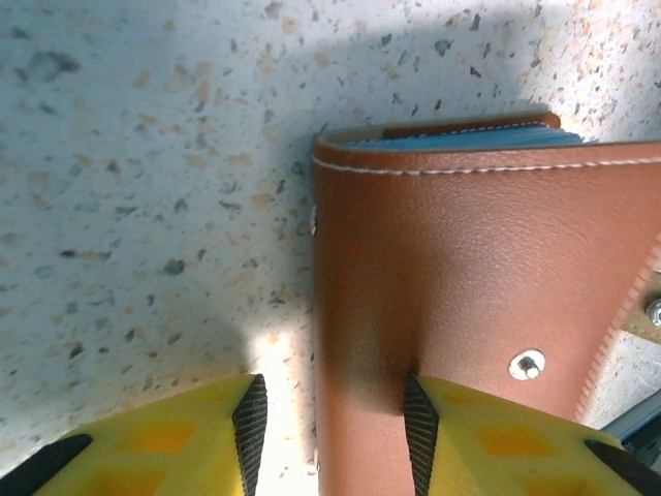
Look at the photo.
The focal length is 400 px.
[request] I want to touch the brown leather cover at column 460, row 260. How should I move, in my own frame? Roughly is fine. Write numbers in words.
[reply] Right: two centimetres, up: four centimetres, back: zero centimetres
